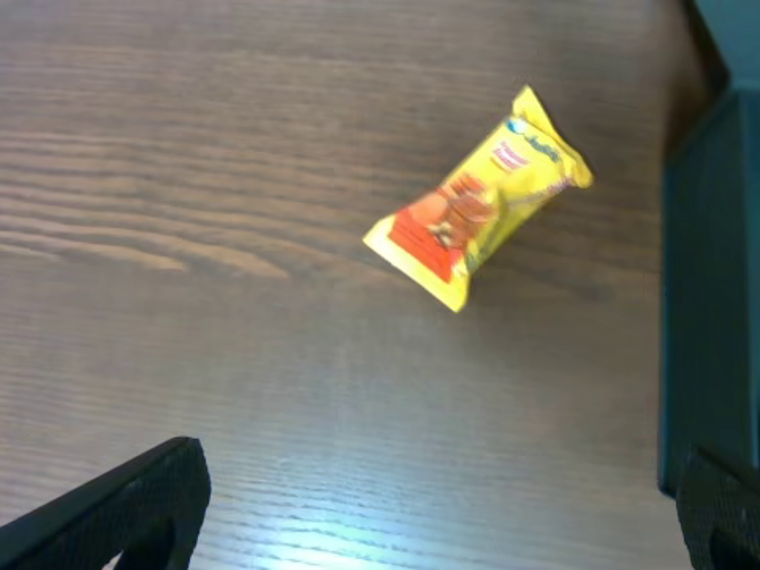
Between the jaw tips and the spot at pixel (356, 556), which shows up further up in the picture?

The jaw tips

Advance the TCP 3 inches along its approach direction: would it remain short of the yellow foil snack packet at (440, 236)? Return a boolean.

True

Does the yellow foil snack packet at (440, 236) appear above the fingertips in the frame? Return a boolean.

True

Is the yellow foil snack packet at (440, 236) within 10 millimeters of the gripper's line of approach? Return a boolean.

False

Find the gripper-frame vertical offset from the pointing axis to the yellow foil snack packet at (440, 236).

Down: 0.9 inches

